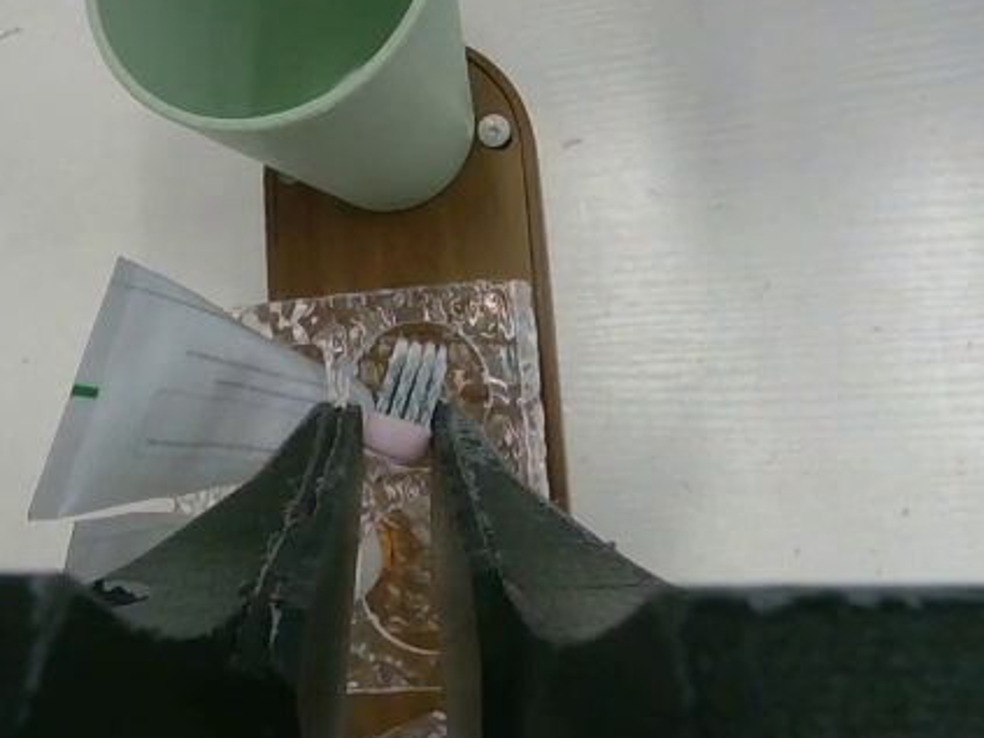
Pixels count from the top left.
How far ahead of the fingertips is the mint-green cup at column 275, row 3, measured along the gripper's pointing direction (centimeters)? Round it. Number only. 17
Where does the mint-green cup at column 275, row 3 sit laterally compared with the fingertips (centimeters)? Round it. left 4
